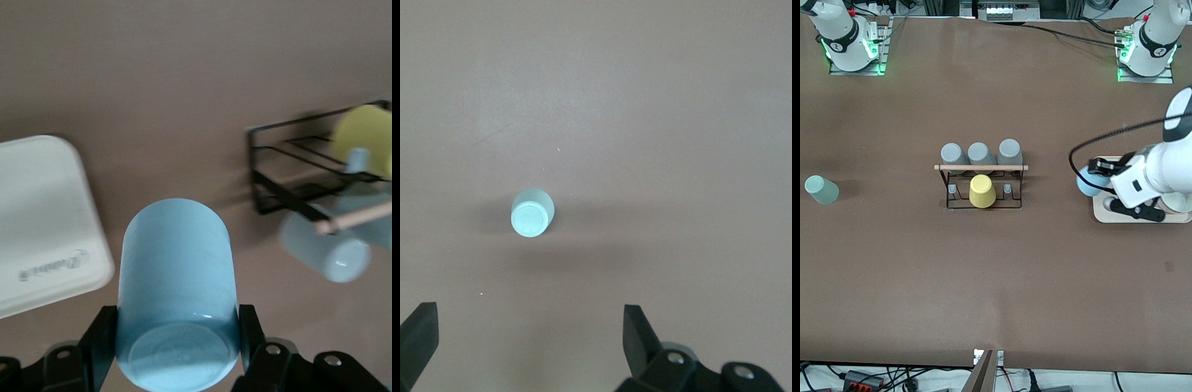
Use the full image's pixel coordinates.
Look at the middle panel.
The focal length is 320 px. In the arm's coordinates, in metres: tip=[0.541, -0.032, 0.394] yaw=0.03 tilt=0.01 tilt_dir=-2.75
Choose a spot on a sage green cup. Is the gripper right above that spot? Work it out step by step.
Sage green cup: at (532, 214)
Going straight down, the gripper lands at: (547, 211)
Gap right in the picture ≈ -0.021 m
Gap up in the picture ≈ -0.002 m
Picture right, in the arm's axes = (cos(yaw), sin(yaw)) = (cos(0.03), sin(0.03)) = (1.000, 0.030)
Picture up, in the arm's axes = (-sin(yaw), cos(yaw)) = (-0.030, 1.000)
Move = gap right × picture right + gap up × picture up = -0.021 × (1.000, 0.030) + (-0.002) × (-0.030, 1.000) = (-0.021, -0.003) m
New position = tip + move = (0.541, -0.032) + (-0.021, -0.003) = (0.520, -0.035) m
Distance to move = √((-0.021)² + (-0.003)²) = 0.021 m
Lined up (within 0.02 m)? 0.021 ≥ 0.02, so no
